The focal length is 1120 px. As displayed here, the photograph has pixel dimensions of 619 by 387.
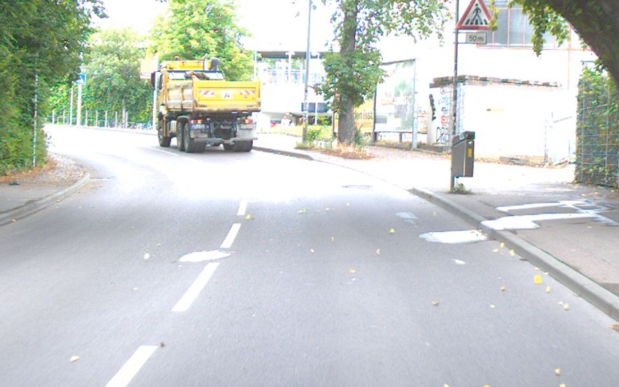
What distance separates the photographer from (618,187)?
2236cm

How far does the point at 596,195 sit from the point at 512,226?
22.3ft

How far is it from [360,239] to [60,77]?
19.6m

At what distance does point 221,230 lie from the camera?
15772mm

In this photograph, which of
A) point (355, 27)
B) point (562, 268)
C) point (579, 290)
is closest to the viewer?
point (579, 290)

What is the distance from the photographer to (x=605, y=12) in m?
18.3

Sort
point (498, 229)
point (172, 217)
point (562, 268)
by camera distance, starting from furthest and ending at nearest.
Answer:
point (172, 217), point (498, 229), point (562, 268)

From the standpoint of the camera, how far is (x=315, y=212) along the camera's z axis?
18.8 metres

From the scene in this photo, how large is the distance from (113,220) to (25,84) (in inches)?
489

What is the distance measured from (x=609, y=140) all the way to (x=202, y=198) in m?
8.64

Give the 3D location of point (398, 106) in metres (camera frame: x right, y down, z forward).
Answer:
(3.45, -3.18, 42.97)

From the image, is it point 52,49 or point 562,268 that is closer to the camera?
point 562,268

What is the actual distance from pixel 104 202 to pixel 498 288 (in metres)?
12.7

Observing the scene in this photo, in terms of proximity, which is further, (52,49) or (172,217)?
(52,49)

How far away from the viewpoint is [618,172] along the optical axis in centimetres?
2256

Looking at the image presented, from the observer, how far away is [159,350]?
7.67m

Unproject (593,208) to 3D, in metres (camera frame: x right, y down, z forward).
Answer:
(4.55, 0.23, 17.81)

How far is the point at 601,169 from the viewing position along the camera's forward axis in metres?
24.1

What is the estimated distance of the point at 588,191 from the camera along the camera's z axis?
71.9ft

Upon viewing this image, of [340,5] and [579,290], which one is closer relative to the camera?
[579,290]

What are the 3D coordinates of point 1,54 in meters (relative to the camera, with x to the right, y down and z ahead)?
(-6.87, -2.97, 25.21)

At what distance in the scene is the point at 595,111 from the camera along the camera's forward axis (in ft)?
81.0

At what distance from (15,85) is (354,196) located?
8.85 m
